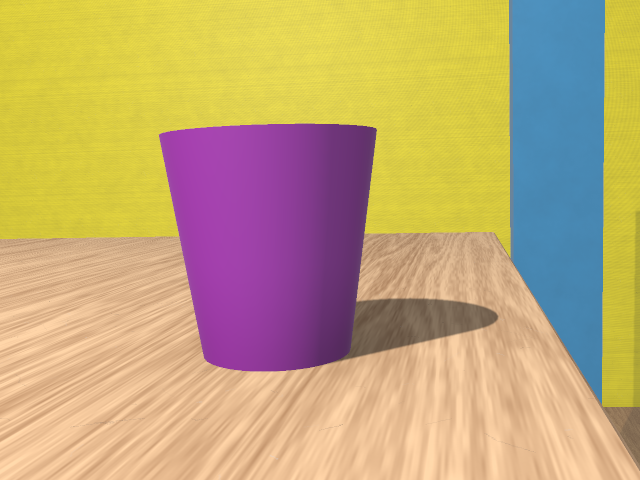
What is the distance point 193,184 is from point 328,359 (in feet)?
0.271

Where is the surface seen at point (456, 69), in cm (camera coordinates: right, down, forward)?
(56.0, -70.0, 267.9)

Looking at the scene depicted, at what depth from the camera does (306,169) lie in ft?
0.741

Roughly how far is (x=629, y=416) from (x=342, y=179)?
2.804 meters

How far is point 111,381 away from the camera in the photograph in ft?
0.769

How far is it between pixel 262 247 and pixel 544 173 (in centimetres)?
106.9

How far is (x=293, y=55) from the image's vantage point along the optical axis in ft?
8.980

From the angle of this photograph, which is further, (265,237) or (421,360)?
(421,360)

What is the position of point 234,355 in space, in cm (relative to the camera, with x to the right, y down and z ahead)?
(-3.2, 4.3, 24.2)

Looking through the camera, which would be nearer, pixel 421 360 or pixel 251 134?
pixel 251 134

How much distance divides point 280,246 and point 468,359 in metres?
0.084

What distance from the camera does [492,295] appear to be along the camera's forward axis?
14.83 inches

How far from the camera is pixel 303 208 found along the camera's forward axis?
22.8cm

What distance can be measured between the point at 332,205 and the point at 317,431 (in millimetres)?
84

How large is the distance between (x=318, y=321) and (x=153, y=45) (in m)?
2.783

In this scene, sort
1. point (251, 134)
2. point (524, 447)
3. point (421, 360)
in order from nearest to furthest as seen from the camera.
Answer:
point (524, 447)
point (251, 134)
point (421, 360)

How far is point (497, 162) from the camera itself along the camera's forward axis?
106.25 inches

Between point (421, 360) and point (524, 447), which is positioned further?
point (421, 360)

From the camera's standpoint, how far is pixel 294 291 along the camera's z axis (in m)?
0.234

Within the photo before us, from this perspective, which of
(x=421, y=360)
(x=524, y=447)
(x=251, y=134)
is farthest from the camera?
(x=421, y=360)

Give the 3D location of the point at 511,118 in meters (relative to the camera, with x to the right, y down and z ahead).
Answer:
(0.362, -0.230, 1.235)

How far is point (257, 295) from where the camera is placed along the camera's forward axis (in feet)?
0.766

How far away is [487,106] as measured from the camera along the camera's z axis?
8.797 feet
